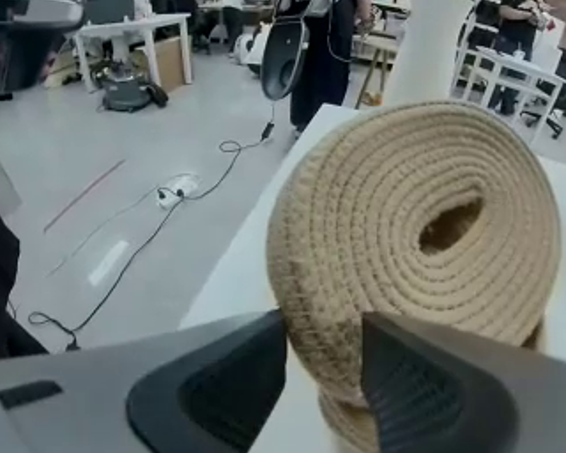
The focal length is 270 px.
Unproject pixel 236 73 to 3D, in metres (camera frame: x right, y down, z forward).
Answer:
(-0.618, -1.826, 2.908)

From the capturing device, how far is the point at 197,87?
257.7cm

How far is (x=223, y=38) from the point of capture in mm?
3867

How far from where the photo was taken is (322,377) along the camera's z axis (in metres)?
0.115

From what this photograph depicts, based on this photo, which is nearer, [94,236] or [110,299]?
[110,299]

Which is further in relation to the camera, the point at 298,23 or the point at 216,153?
the point at 216,153

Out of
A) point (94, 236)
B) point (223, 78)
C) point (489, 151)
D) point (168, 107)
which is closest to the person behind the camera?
point (489, 151)

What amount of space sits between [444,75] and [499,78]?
2471 mm

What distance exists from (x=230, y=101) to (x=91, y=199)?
1.482m

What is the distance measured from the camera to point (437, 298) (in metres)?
0.118

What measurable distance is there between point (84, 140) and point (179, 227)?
137.7 centimetres

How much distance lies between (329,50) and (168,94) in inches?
75.88

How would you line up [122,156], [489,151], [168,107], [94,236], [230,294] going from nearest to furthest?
[489,151], [230,294], [94,236], [122,156], [168,107]

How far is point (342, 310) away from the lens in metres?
0.112

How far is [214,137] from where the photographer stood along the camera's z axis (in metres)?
1.860

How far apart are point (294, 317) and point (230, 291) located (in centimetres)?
12.4

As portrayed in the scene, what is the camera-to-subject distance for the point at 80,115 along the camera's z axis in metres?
2.145

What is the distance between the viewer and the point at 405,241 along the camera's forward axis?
4.62 inches

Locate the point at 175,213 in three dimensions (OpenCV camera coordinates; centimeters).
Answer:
(-54.8, -5.9, 134.6)

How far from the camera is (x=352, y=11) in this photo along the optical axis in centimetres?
107.0

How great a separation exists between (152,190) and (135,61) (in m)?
1.673

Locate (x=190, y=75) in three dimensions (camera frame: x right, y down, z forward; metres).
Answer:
(-1.071, -1.616, 2.607)
